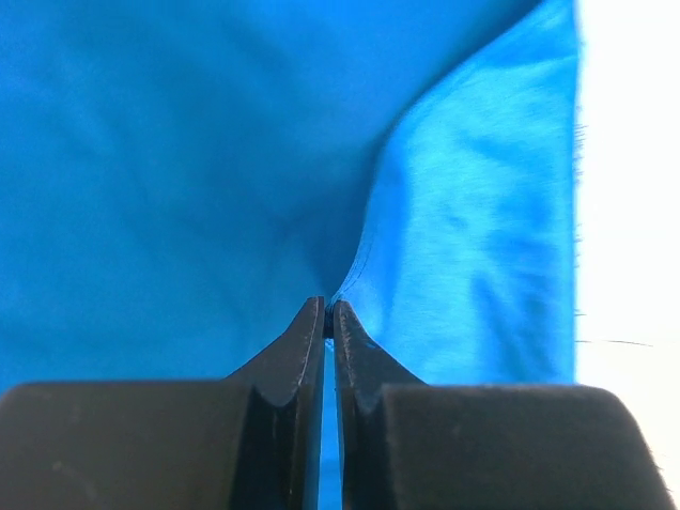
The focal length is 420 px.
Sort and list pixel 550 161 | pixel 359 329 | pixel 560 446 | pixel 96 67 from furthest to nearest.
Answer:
pixel 550 161 → pixel 96 67 → pixel 359 329 → pixel 560 446

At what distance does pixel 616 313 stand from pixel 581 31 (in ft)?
0.436

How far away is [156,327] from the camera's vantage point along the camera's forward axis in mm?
197

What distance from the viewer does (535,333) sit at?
8.06 inches

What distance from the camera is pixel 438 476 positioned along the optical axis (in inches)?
1.13

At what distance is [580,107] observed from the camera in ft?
0.589

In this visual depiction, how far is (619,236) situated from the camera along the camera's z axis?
0.198m

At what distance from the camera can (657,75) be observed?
0.584 ft

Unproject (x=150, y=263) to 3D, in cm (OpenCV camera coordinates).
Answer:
(-8.6, 0.4, 18.8)

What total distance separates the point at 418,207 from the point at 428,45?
66mm

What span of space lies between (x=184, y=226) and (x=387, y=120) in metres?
0.099

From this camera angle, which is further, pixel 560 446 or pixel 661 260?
pixel 661 260

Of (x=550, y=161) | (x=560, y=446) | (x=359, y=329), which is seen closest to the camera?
(x=560, y=446)

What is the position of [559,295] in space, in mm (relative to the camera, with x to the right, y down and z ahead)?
(105, 19, 201)

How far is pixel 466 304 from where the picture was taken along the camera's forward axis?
0.200 metres

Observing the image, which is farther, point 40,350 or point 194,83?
point 40,350

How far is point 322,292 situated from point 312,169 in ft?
0.185

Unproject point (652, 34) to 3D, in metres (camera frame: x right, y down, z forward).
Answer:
(0.128, -0.090, 0.173)

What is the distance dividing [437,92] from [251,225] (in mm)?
97

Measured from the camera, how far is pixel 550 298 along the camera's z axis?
201 millimetres

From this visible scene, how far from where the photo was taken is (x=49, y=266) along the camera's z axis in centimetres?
18.5

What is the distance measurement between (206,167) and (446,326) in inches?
5.18
